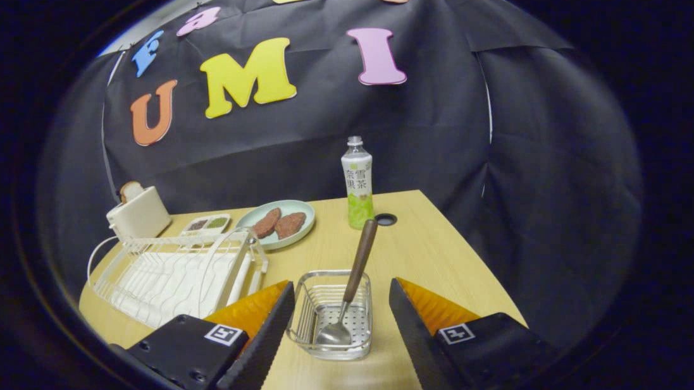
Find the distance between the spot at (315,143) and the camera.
63.2 centimeters.

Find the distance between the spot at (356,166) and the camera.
37.1 centimeters.

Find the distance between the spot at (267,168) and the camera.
65.2 centimeters.

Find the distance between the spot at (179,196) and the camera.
65.1 centimeters.

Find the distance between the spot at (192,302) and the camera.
21.4 centimeters.

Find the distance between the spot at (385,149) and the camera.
65.3 centimeters.

